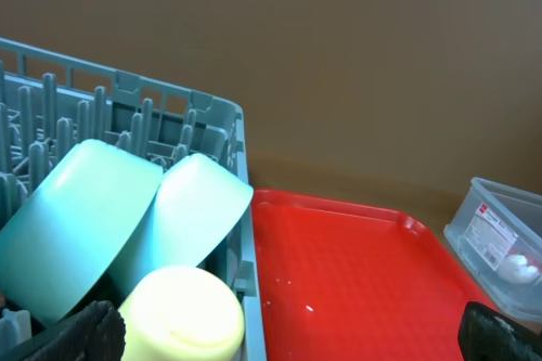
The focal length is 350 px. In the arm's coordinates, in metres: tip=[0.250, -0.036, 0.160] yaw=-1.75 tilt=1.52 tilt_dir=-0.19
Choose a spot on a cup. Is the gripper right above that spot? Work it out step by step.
Cup: at (184, 324)
Spot straight below the gripper: below the picture
Gap right in the picture ≈ -0.029 m
Gap up in the picture ≈ 0.042 m
Picture right, in the arm's axes = (cos(yaw), sin(yaw)) = (cos(-1.75), sin(-1.75)) = (-0.178, -0.984)
Picture up, in the arm's axes = (-sin(yaw), cos(yaw)) = (0.984, -0.178)
Move = gap right × picture right + gap up × picture up = -0.029 × (-0.178, -0.984) + 0.042 × (0.984, -0.178) = (0.046, 0.021) m
Goal = tip + move = (0.250, -0.036) + (0.046, 0.021) = (0.296, -0.015) m
Distance to move = √(0.046² + 0.021²) = 0.051 m
Lined up (within 0.02 m)? 0.051 ≥ 0.02, so no
